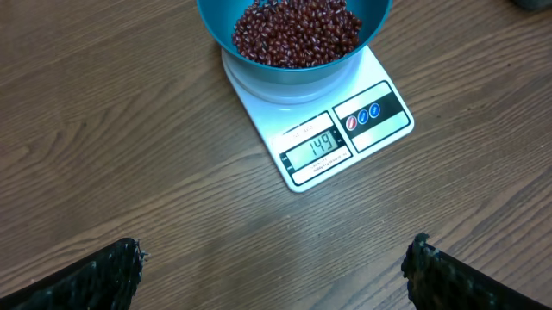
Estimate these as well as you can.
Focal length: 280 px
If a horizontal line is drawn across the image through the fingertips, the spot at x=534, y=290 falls below it.
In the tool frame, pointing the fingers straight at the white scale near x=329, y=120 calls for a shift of 5.5 cm right and 2.4 cm down.
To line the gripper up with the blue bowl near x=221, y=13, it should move 5.4 cm left and 7.7 cm up.
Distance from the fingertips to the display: 20.6 cm.
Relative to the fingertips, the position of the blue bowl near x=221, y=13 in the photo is higher.
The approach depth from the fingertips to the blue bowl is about 22.9 cm.
